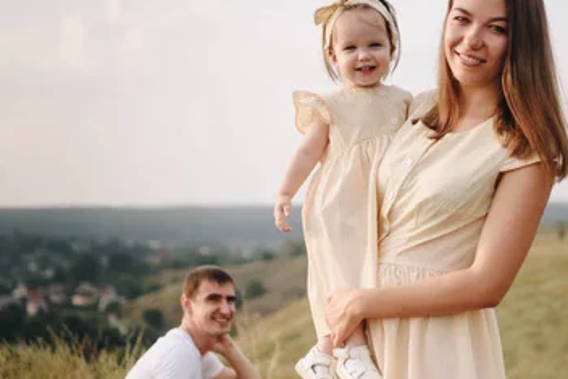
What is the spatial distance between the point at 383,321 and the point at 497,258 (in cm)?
29

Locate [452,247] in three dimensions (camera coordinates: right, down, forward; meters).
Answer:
(0.36, 0.13, 2.03)

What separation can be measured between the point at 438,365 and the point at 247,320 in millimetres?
5328

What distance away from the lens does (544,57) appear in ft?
6.55

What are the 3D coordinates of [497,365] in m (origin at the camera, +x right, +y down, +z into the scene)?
(0.47, 0.39, 2.06)

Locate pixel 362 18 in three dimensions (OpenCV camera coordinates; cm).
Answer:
(21, -45, 253)

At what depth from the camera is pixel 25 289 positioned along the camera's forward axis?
33.0 feet

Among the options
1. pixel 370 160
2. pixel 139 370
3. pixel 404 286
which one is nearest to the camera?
pixel 404 286

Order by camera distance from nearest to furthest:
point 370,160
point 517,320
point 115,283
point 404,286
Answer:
point 404,286 < point 370,160 < point 517,320 < point 115,283

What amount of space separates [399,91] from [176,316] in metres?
7.31

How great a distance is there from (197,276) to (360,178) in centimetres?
184

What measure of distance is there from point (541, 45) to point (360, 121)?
56 cm

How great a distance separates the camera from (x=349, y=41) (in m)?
2.55

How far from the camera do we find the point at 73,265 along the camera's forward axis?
1106 centimetres

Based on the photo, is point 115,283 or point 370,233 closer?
point 370,233

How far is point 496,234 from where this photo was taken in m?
1.93

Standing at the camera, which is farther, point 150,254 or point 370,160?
point 150,254

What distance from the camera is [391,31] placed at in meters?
2.60

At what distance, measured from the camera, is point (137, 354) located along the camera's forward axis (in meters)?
6.64

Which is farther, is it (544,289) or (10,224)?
(10,224)

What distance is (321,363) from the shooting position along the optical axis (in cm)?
210

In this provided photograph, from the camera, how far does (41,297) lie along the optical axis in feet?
32.0

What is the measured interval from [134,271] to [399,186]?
916 cm
